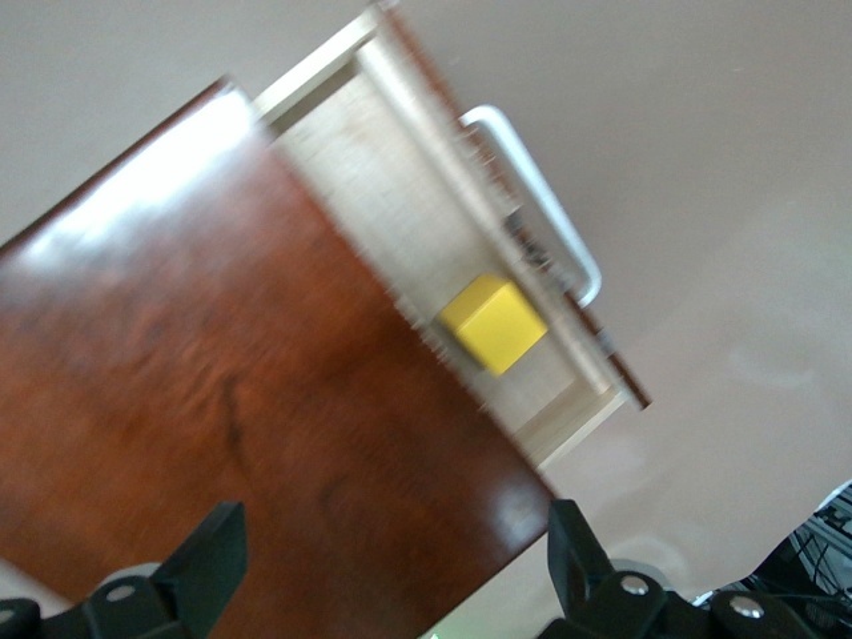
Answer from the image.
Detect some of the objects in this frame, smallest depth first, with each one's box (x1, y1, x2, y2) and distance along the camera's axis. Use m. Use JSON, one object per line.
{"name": "brown wooden cabinet", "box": [0, 7, 623, 638], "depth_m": 0.273}
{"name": "yellow cube", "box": [439, 274, 547, 375], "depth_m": 0.355}

